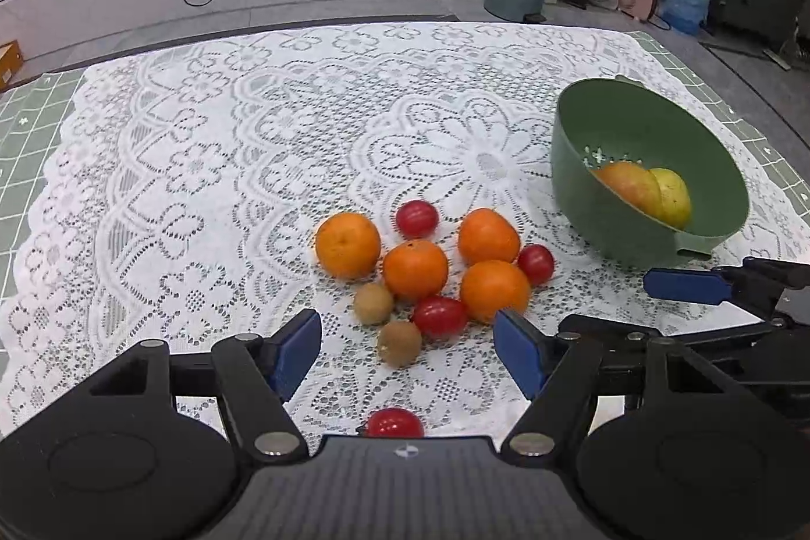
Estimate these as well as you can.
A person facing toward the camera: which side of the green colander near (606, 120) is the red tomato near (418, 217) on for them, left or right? right
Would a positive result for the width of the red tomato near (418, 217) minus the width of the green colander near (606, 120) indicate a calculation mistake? yes
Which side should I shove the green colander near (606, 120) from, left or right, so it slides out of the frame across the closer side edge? left
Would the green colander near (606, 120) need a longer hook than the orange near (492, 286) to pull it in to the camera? yes
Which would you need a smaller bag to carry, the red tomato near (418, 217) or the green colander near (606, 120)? the red tomato
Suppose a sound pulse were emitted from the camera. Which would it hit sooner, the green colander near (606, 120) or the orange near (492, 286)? the orange
